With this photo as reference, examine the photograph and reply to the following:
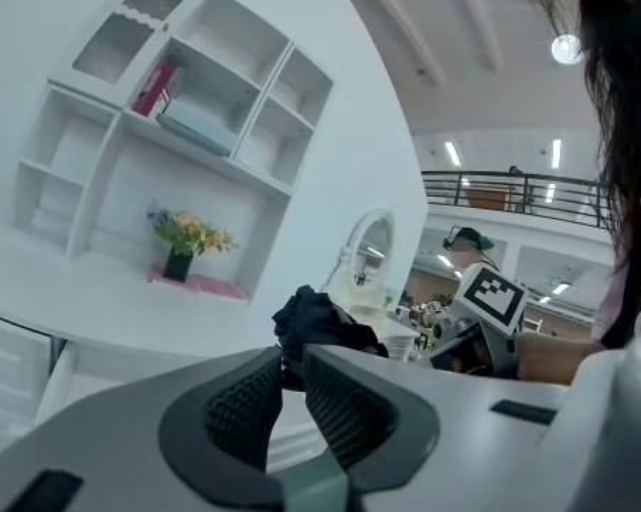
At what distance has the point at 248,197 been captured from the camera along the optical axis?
99.5 cm

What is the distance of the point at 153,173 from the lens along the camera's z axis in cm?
68.4

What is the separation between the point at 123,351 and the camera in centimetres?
30.0

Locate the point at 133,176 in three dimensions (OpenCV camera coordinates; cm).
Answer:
(-74.7, -32.5, 63.4)

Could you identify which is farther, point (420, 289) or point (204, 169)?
point (420, 289)

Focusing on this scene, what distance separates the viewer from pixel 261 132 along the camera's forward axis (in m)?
0.948

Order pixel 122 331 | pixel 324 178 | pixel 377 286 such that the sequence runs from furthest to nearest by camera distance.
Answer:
1. pixel 377 286
2. pixel 324 178
3. pixel 122 331

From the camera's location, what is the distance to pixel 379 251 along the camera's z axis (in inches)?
75.76

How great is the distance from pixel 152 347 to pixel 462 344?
521 mm

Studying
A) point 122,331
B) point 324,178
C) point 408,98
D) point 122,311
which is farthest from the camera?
point 408,98

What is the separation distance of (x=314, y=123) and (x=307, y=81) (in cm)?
28.5

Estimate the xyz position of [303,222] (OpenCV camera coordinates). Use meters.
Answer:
(-0.099, -0.199, 1.263)

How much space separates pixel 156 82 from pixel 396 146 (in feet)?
5.970

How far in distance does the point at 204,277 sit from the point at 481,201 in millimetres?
5184

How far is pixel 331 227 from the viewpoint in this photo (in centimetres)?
143.3

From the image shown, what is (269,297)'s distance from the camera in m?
1.239

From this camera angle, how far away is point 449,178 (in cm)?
465.2

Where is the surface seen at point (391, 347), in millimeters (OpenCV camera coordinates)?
(517, 653, 1475)

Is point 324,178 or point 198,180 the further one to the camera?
point 324,178

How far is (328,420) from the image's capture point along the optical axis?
92 mm

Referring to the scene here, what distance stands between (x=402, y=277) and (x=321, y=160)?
1626mm

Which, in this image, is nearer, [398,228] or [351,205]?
[351,205]

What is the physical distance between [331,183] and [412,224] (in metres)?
1.279
